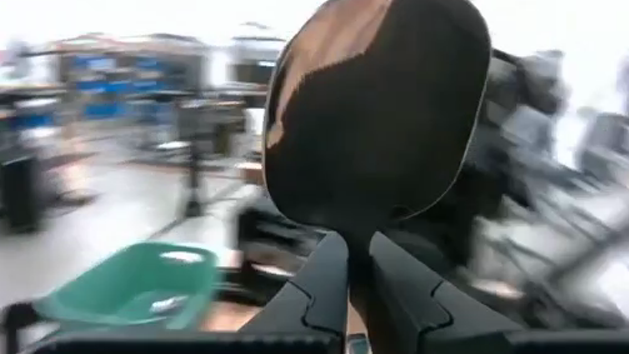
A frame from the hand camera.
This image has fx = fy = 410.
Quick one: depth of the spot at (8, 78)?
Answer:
Approximately 144.0 inches.
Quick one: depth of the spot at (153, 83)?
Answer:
Approximately 174.6 inches.
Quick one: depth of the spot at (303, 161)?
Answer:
Approximately 3.3 inches.
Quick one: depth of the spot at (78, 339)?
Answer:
Approximately 1.3 inches.
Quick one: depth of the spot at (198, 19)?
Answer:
Approximately 172.8 inches.
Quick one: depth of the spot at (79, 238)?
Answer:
Approximately 114.3 inches.
